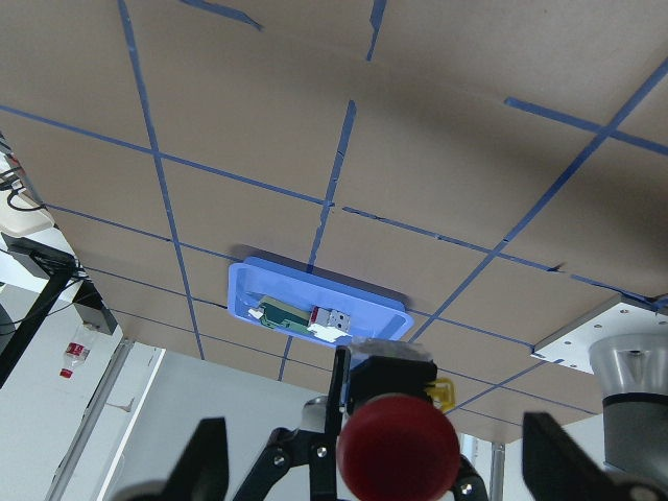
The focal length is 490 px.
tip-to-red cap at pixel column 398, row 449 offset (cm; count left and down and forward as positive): -0.8, 0.4, -0.7
